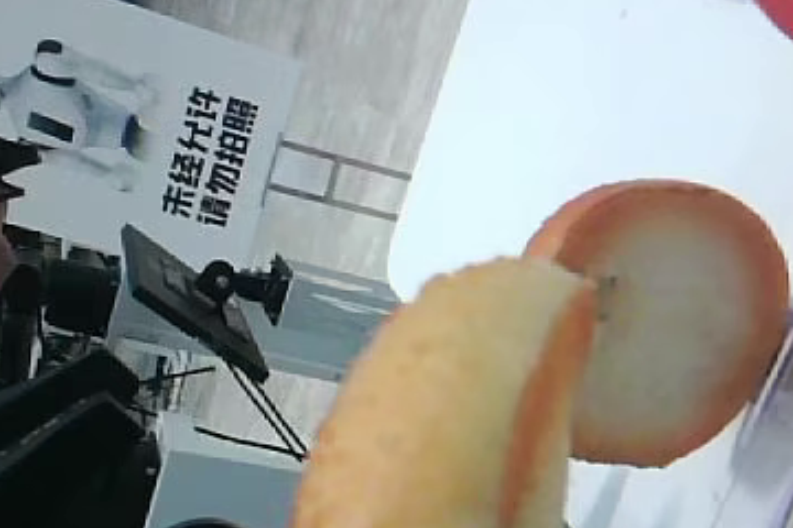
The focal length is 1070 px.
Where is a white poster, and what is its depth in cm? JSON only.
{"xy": [155, 113], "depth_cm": 306.2}
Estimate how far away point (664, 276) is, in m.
0.34
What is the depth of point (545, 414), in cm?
11.8
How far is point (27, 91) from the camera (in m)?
2.97
